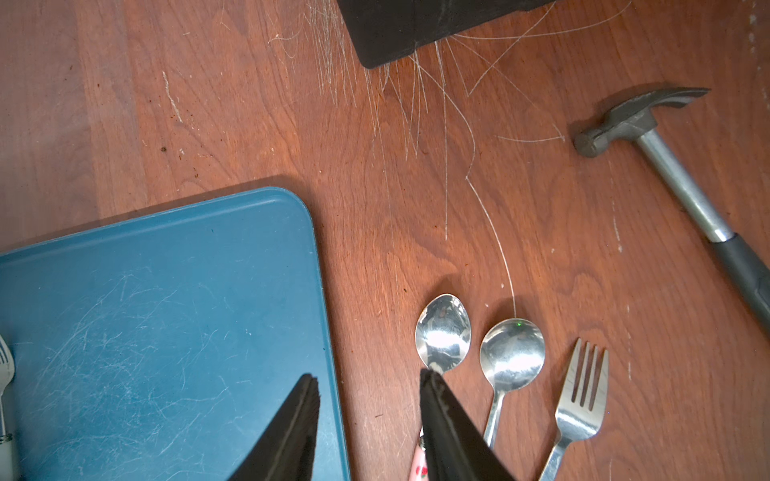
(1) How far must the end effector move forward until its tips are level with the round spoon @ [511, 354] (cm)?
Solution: In the pointing direction, the distance still to close between the jaws and the round spoon @ [511, 354] is 5.7 centimeters.
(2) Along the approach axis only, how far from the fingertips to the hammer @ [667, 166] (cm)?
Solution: For the fingertips to be even with the hammer @ [667, 166], the arm must advance 10.2 centimeters.
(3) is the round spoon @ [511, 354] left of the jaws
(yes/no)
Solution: No.
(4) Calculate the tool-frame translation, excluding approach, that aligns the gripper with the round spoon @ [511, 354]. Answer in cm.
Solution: The sideways and vertical offset from the gripper's axis to the round spoon @ [511, 354] is 8.5 centimeters to the right and 4.7 centimeters down.
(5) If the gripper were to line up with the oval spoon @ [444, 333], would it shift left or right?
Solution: Relative to my fingers, the oval spoon @ [444, 333] is on my right.
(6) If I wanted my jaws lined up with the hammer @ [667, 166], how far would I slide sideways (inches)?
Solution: The lateral offset of the hammer @ [667, 166] from the gripper fingertips is 7.0 inches to the right.
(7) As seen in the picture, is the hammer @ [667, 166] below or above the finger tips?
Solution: In the picture, the hammer @ [667, 166] is above the finger tips.
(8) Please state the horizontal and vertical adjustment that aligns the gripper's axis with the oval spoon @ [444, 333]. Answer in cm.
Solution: The in-plane displacement from the gripper axis to the oval spoon @ [444, 333] amounts to 4.5 centimeters to the right and 4.3 centimeters down.
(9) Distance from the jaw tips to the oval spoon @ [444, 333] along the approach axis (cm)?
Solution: Moving straight along its axis, the tool tip reaches the level of the oval spoon @ [444, 333] after 6.8 centimeters.
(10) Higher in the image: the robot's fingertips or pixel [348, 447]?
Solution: In the image, the robot's fingertips appear higher than pixel [348, 447].
